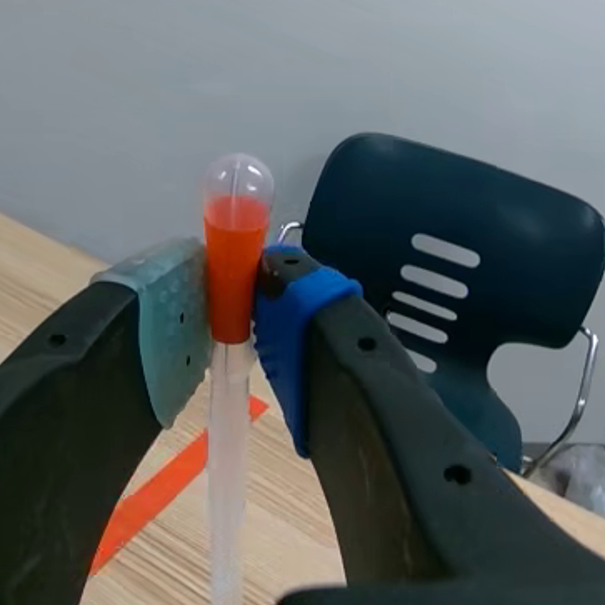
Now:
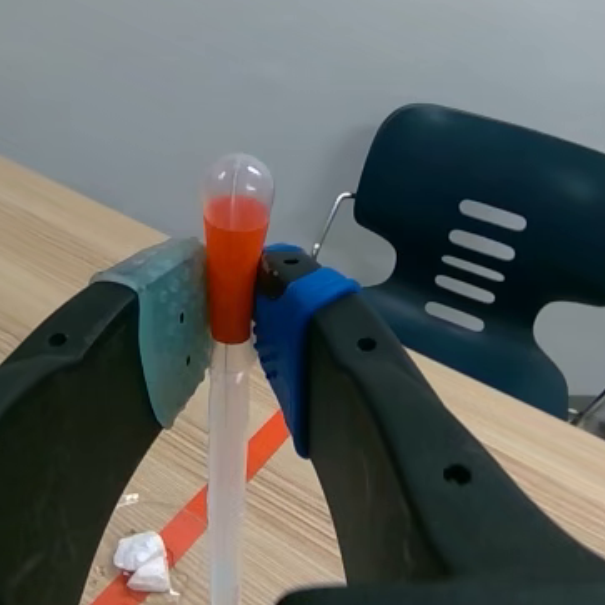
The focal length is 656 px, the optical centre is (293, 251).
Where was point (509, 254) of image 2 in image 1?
[462, 291]
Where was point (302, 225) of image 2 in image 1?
hidden
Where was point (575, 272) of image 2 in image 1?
[530, 312]
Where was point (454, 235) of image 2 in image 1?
[405, 271]
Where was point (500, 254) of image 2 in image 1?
[453, 291]
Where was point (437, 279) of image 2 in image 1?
[388, 316]
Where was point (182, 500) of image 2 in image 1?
hidden
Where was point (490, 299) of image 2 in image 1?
[443, 338]
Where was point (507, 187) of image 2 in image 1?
[460, 221]
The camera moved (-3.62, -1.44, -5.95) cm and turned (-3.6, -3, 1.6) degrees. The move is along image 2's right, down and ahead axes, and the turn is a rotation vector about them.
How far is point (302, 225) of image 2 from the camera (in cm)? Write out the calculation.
Same point in image 1: hidden, so can't triangulate
Estimated depth ≈ 124.8 cm
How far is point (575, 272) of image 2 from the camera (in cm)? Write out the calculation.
Same point in image 1: (530, 312)
Lens distortion: small
Corrected for the turn = (530, 312) rotated by (3.6, 3, -1.6) degrees = (570, 264)
Disparity in y = 264 − 272 = -8 px, too small to triangulate
Estimated depth ≈ 103.0 cm
